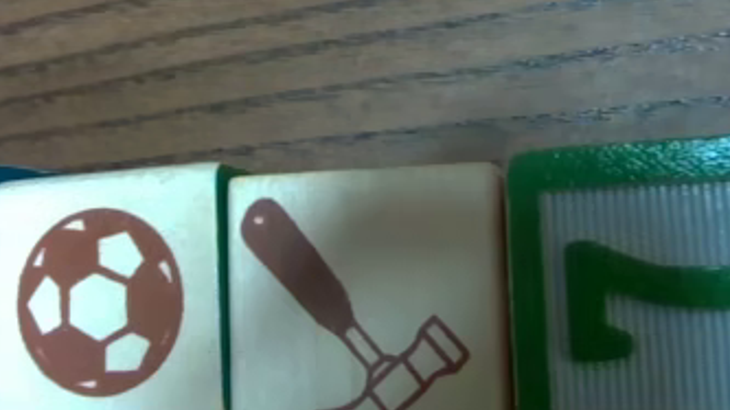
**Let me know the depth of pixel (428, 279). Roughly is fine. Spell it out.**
seven centimetres

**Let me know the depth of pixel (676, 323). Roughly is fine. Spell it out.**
seven centimetres

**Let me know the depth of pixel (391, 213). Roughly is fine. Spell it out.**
seven centimetres

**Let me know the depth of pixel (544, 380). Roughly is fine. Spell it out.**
seven centimetres

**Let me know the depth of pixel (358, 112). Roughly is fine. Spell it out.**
eleven centimetres

